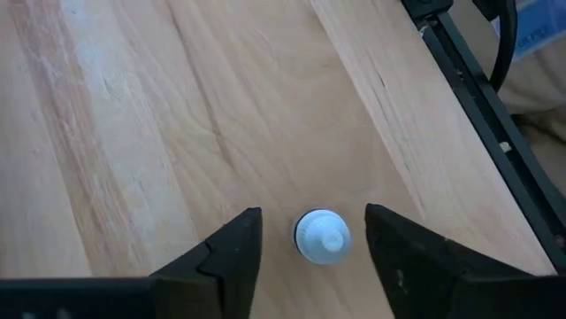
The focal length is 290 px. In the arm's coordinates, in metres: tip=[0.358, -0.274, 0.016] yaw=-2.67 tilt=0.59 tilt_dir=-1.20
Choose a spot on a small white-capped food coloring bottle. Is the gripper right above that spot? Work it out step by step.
Small white-capped food coloring bottle: at (322, 237)
Going straight down, the gripper lands at: (311, 212)
Gap right in the image ≈ 0.000 m
Gap up in the image ≈ -0.009 m
Image right, in the arm's axes = (cos(yaw), sin(yaw)) = (cos(-2.67), sin(-2.67)) = (-0.891, -0.454)
Image up, in the arm's axes = (-sin(yaw), cos(yaw)) = (0.454, -0.891)
Move = gap right · image right + gap up · image up = 0.000 · (-0.891, -0.454) + (-0.009) · (0.454, -0.891) = (-0.004, 0.008) m
Target = tip + move = (0.358, -0.274) + (-0.004, 0.008) = (0.354, -0.266) m
Distance to move = √((-0.004)² + 0.008²) = 0.009 m
Lined up (within 0.02 m)? 0.009 < 0.02, so yes
